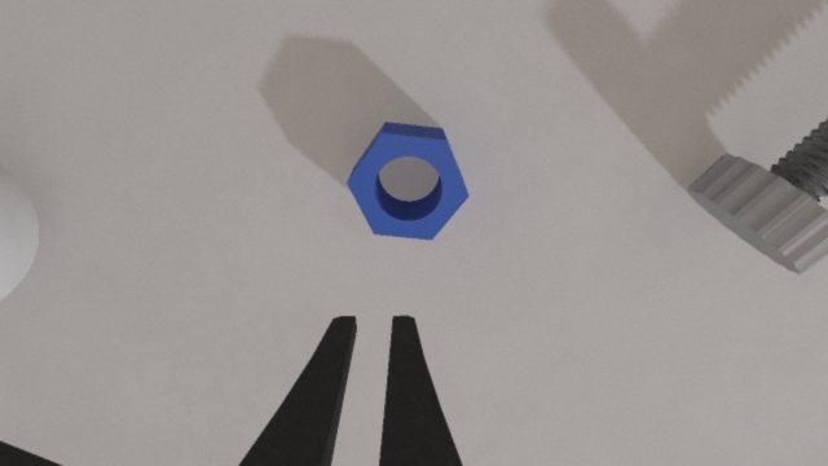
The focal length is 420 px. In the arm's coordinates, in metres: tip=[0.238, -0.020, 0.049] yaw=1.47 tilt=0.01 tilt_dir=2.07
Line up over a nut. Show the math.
Nut: at (408, 212)
Spot straight below the gripper: (386, 233)
Offset right in the picture ≈ 0.007 m
Offset up in the picture ≈ 0.005 m
Picture right, in the arm's axes = (cos(yaw), sin(yaw)) = (cos(1.47), sin(1.47)) = (0.101, 0.995)
Picture up, in the arm's axes = (-sin(yaw), cos(yaw)) = (-0.995, 0.101)
Move = offset right · picture right + offset up · picture up = 0.007 · (0.101, 0.995) + 0.005 · (-0.995, 0.101) = (-0.004, 0.007) m
Target = tip + move = (0.238, -0.020) + (-0.004, 0.007) = (0.234, -0.013) m
Length of the move = √((-0.004)² + 0.007²) = 0.008 m
Already lined up (within 0.02 m)? 0.008 < 0.02, so yes
